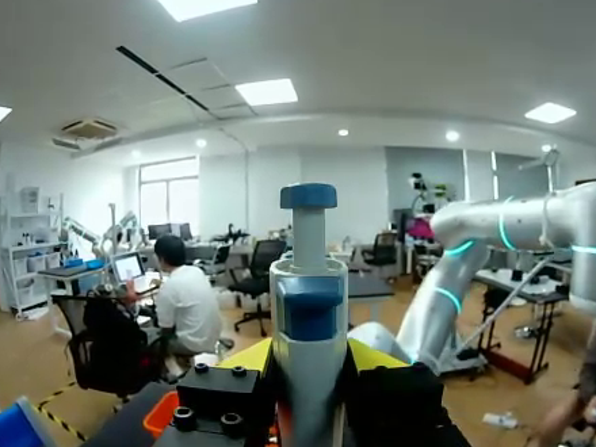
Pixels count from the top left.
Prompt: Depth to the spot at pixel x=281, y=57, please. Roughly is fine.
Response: 226 centimeters

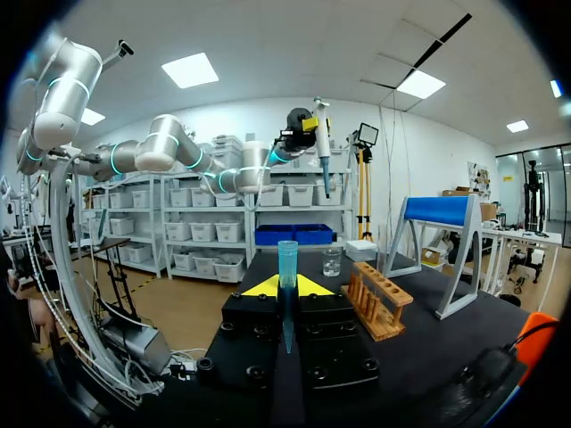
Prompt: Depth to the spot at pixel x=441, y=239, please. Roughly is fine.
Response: 251 centimeters

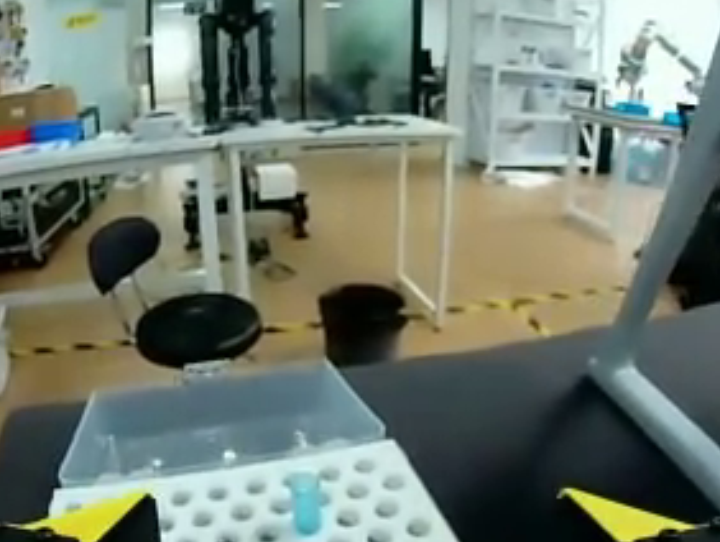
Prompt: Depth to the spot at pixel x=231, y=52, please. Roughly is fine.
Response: 278 centimeters

